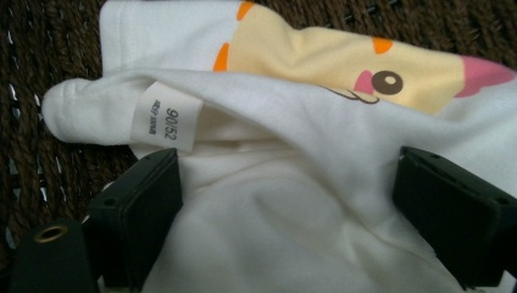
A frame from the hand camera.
Question: In the real world, how wide is the size tag in cm? No need to be exact. Say it as you would aloud.
Answer: two centimetres

Question: Where along the depth axis is the size tag, counting from the camera in cm? No need to be exact. Say it as you would aloud.
Answer: nine centimetres

